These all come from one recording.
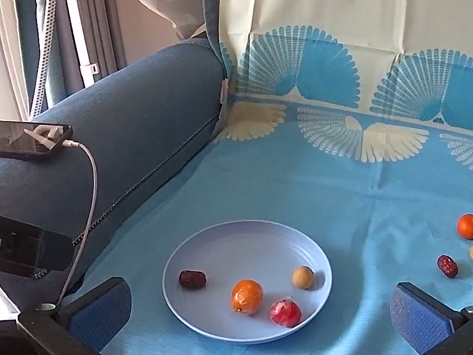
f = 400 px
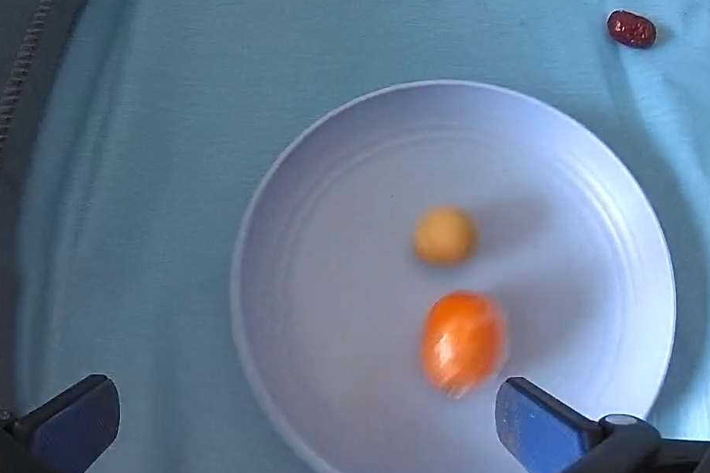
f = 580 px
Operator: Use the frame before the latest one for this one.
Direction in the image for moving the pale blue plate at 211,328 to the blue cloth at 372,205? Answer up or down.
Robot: up
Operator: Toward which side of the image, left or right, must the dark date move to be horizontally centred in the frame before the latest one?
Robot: left
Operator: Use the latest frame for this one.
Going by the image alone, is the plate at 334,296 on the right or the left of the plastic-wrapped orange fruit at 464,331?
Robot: left
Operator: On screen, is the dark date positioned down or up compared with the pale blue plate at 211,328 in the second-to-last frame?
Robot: up
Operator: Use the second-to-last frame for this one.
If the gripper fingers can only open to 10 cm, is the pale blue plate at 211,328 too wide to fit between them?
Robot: yes
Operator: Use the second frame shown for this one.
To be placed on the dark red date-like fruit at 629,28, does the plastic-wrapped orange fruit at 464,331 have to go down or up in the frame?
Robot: up
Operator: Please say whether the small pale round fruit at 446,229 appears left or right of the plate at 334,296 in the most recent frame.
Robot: right
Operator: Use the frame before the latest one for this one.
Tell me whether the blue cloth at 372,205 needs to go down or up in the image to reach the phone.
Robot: up
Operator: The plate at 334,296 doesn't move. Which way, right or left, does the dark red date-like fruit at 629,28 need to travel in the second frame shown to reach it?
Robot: left
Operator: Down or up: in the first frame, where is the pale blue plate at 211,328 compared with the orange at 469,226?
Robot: down
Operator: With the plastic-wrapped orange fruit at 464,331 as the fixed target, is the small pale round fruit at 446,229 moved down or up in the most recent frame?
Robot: down
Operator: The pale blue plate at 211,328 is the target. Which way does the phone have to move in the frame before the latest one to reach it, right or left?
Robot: right
